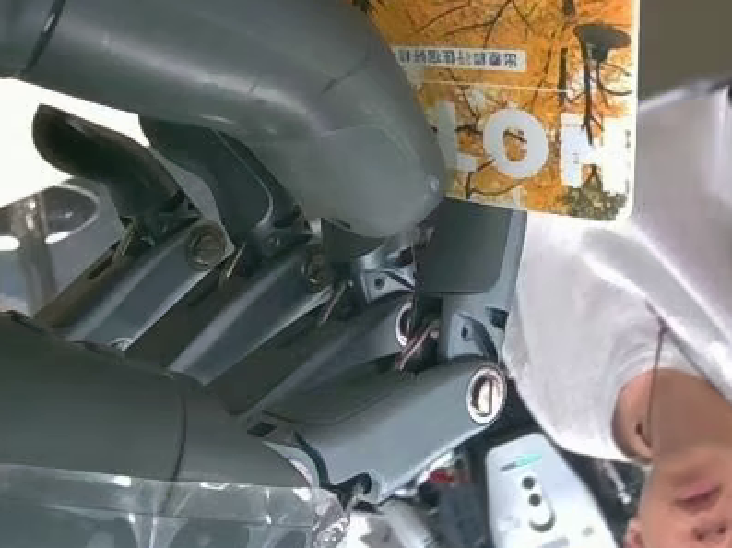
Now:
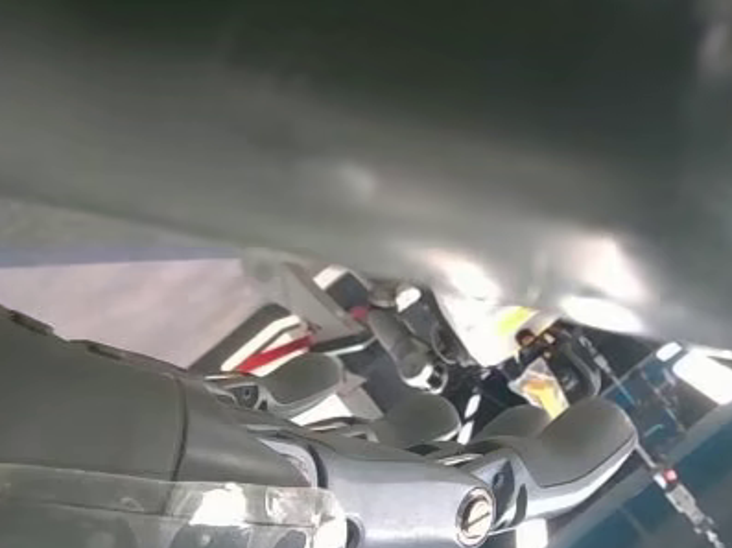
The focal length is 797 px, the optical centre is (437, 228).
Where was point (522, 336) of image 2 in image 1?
out of view
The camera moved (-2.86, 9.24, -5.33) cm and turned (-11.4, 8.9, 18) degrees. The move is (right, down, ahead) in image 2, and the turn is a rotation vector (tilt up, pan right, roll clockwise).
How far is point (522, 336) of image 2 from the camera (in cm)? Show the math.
In image 1: out of view, so can't triangulate
Depth by eye ≈ 209.1 cm
